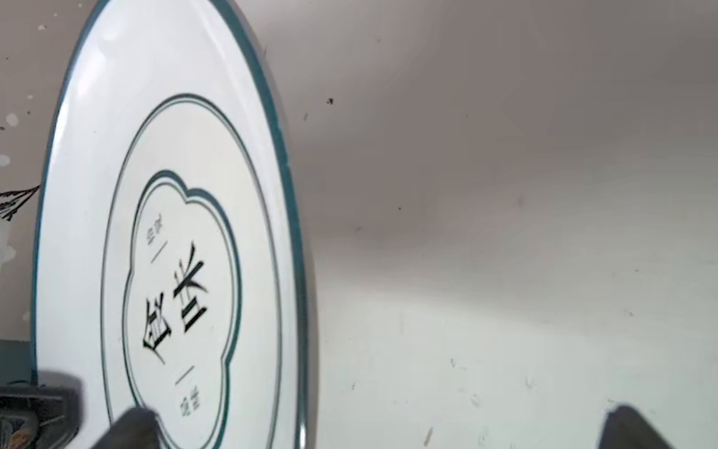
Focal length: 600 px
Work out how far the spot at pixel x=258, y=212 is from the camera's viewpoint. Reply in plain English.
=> That's 13.5 centimetres.
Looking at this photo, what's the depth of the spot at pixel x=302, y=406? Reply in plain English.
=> Looks like 11.9 centimetres.
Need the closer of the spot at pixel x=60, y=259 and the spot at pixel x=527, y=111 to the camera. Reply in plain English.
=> The spot at pixel x=60, y=259 is closer to the camera.
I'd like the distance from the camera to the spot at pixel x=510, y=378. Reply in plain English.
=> I'd say 26.7 centimetres.
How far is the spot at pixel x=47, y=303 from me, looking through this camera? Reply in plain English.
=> Close to 24.7 centimetres.
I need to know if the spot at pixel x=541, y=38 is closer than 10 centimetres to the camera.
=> No
